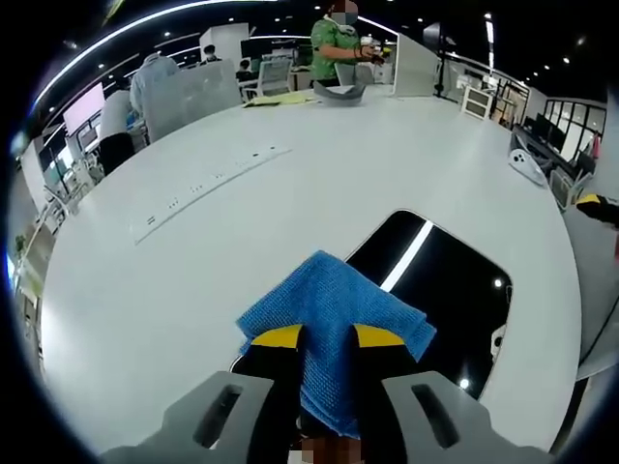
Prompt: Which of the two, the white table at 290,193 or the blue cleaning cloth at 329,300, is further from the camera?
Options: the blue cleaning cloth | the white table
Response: the white table

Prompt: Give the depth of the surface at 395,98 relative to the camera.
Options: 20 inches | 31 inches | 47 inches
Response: 31 inches

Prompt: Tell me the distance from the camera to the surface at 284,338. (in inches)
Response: 4 inches

